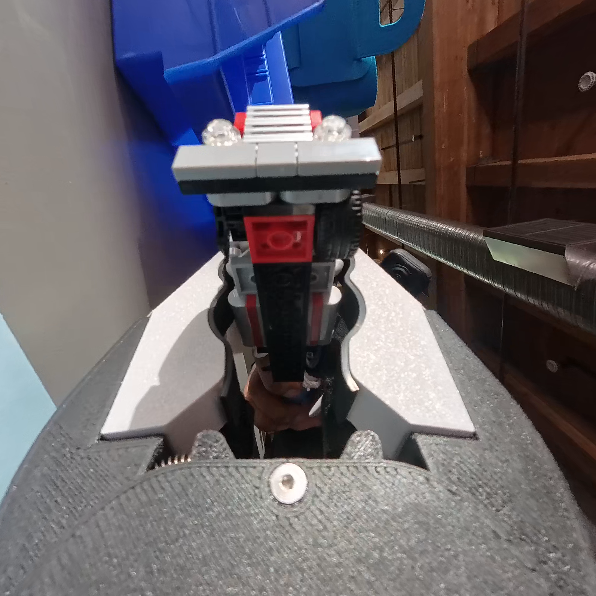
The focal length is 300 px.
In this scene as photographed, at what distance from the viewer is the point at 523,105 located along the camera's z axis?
9.704 feet

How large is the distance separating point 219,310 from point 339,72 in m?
0.515

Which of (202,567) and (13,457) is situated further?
(13,457)

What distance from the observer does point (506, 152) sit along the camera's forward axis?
3370 mm

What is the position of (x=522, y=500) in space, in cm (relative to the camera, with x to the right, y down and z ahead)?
(3.8, 3.4, 5.6)

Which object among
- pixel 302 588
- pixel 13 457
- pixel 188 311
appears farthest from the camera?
pixel 188 311

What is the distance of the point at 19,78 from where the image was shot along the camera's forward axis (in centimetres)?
7.9

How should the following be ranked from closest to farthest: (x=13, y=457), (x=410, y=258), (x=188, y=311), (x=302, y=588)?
(x=302, y=588) < (x=13, y=457) < (x=188, y=311) < (x=410, y=258)

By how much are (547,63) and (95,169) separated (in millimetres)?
3971

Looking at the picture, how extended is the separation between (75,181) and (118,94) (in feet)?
0.230

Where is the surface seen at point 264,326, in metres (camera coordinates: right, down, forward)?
(-0.012, 0.010, 0.106)

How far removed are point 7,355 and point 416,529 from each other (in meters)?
0.088

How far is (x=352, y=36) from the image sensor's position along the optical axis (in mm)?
435

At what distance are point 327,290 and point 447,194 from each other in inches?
167.58

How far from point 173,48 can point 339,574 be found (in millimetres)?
186

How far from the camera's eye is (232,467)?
54 mm

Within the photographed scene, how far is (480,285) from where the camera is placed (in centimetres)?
389.5

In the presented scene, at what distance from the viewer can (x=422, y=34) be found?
3.288 metres

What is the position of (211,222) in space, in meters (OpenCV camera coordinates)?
(-0.083, -0.073, 0.281)

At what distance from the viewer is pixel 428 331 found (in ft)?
0.288

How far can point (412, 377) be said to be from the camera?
75 mm

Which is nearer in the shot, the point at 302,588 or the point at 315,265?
the point at 302,588

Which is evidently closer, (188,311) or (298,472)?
(298,472)
